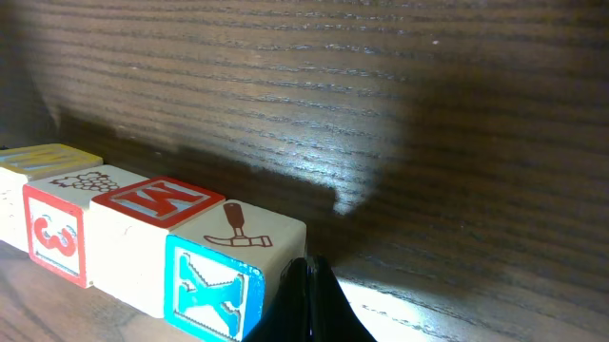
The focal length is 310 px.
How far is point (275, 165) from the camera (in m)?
0.10
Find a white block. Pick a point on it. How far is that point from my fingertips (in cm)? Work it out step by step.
Where the fingertips would meet: pixel (301, 282), depth ~ 9.5 cm
White block: pixel (64, 237), depth ~ 9.9 cm
Ahead = object depth - fingertip depth = 9.9 - 9.5 = 0.4 cm
Right of the fingertips ~ -7.7 cm
Down from the fingertips ~ -1.3 cm
Total distance = sqrt(ahead**2 + right**2 + down**2) = sqrt(0.4**2 + (-7.7)**2 + (-1.3)**2) = 7.8 cm
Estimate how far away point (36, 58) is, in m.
0.13
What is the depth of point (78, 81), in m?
0.12
